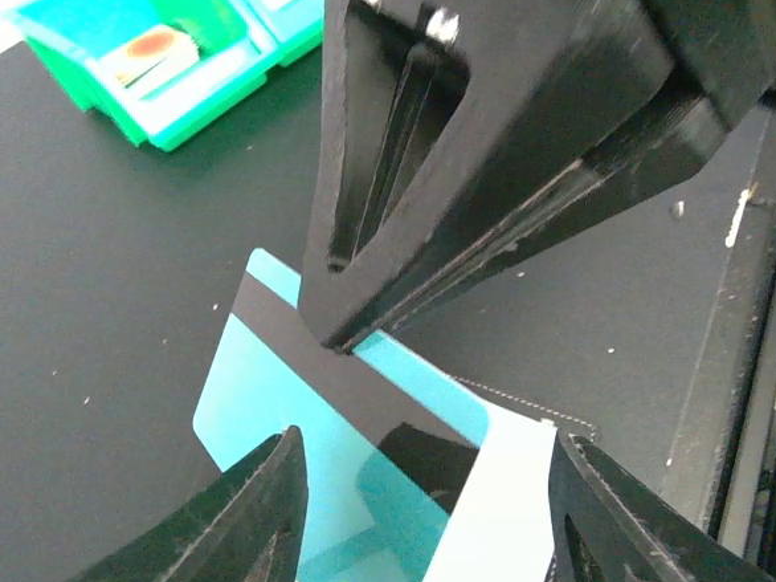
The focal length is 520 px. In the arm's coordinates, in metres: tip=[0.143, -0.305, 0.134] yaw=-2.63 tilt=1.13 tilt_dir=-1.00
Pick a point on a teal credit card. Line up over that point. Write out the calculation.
Teal credit card: pixel (392, 428)
Going straight down, the gripper lands at: (428, 463)
Offset right in the image ≈ -0.006 m
Offset up in the image ≈ 0.004 m
Image right, in the arm's axes = (cos(yaw), sin(yaw)) = (cos(-2.63), sin(-2.63)) = (-0.872, -0.490)
Image up, in the arm's axes = (-sin(yaw), cos(yaw)) = (0.490, -0.872)
Move = offset right × image right + offset up × image up = -0.006 × (-0.872, -0.490) + 0.004 × (0.490, -0.872) = (0.007, -0.001) m
Goal = tip + move = (0.143, -0.305) + (0.007, -0.001) = (0.150, -0.306) m
Distance to move = √(0.007² + (-0.001)²) = 0.007 m
Lined up already (within 0.02 m)? 0.007 < 0.02, so yes
